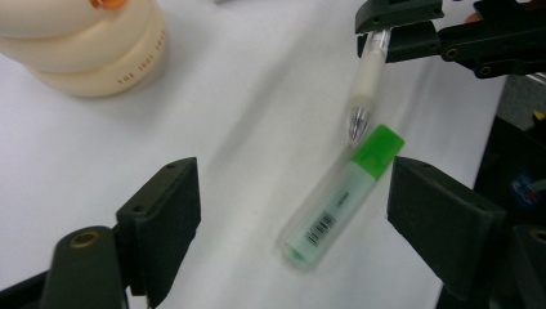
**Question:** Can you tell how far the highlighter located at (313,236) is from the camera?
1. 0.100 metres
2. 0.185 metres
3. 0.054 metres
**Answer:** 2

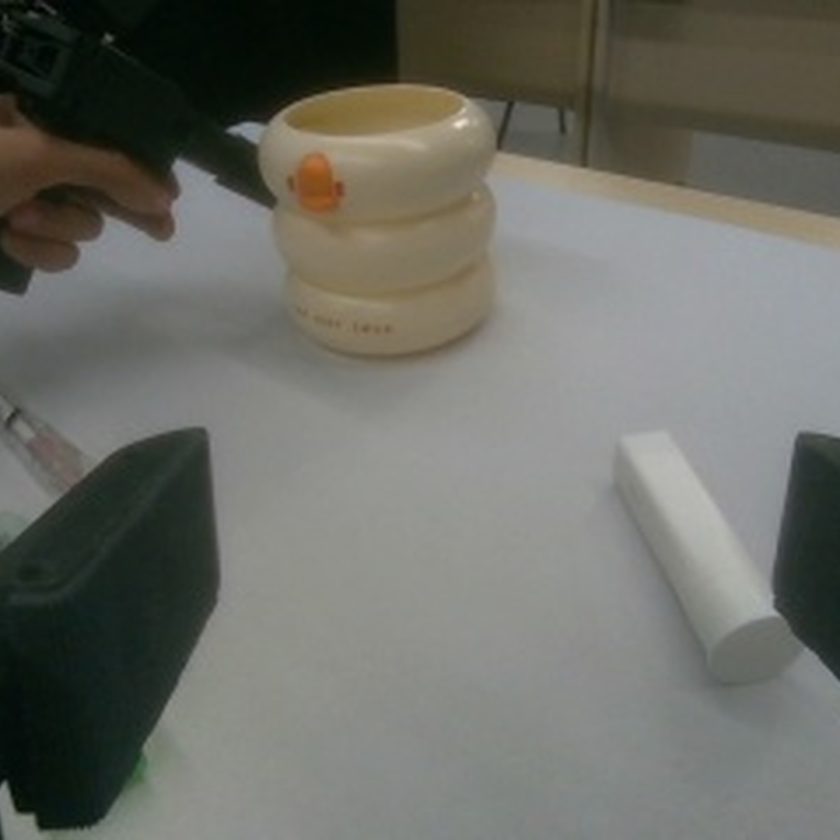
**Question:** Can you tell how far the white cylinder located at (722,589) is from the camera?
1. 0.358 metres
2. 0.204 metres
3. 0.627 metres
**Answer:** 2

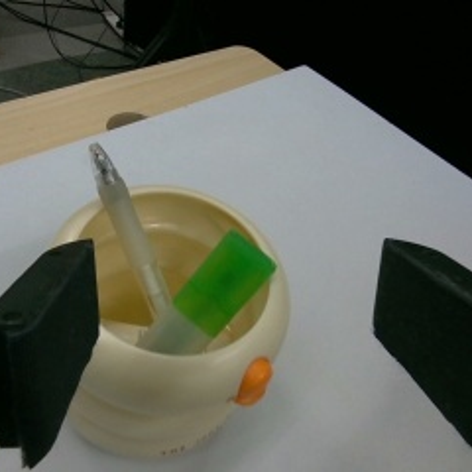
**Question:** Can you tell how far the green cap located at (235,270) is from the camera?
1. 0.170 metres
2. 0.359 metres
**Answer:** 1

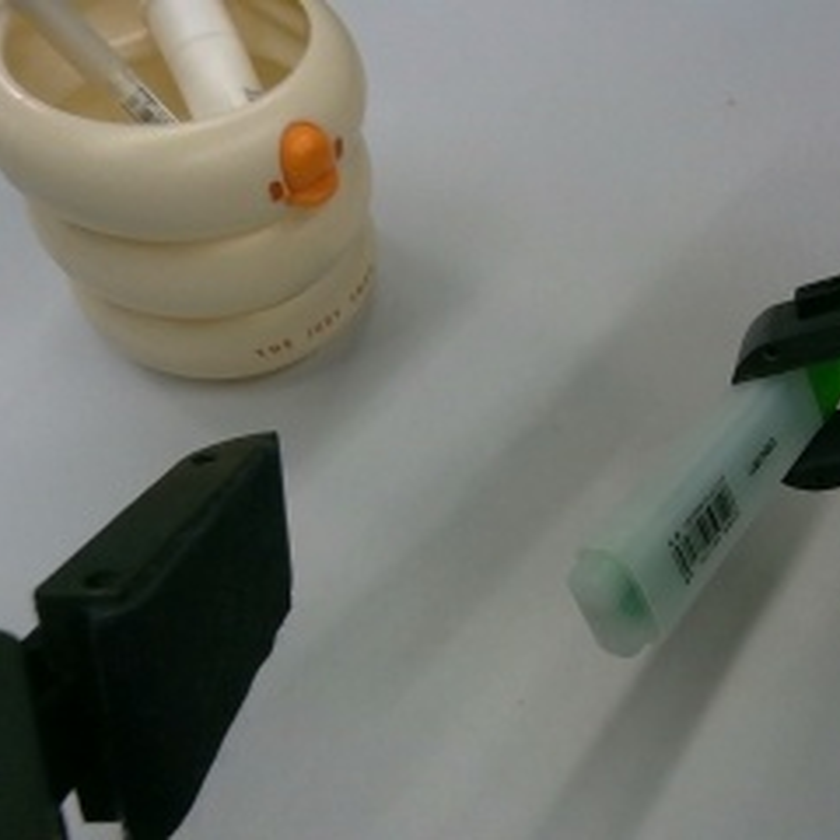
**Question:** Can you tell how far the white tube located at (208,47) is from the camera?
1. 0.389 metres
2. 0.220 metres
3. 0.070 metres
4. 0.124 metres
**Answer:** 2

